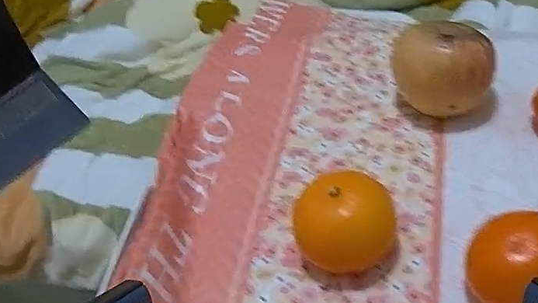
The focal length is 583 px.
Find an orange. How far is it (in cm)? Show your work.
Location: (346, 222)
Edge pixels: (345, 169), (345, 276)
Size in pixels = 276 - 169 = 107 px
Physical size ≈ 5.8 cm
Distance = focal length · physical size / size in pixels = 583 · 5.8 / 107 = 31.6 cm
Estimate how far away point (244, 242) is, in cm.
34.8
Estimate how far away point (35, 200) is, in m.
0.640
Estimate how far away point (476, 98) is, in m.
0.384
